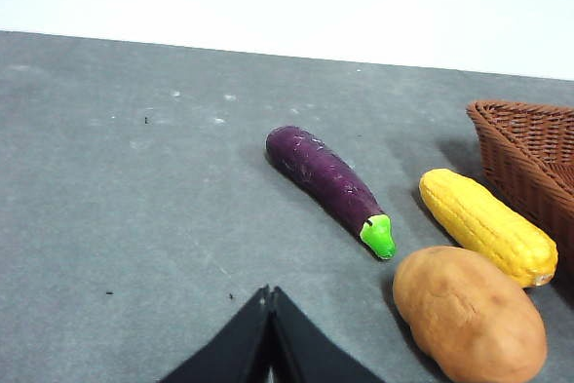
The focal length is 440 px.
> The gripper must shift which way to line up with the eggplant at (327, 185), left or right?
Looks like right.
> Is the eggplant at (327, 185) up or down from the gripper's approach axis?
The gripper should go down.
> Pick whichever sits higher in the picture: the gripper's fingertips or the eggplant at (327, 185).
The eggplant at (327, 185) is higher in the picture.
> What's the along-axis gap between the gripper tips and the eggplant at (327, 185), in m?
Around 0.224 m forward.
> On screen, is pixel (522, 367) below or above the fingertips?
Pixel (522, 367) appears below the fingertips in the shot.
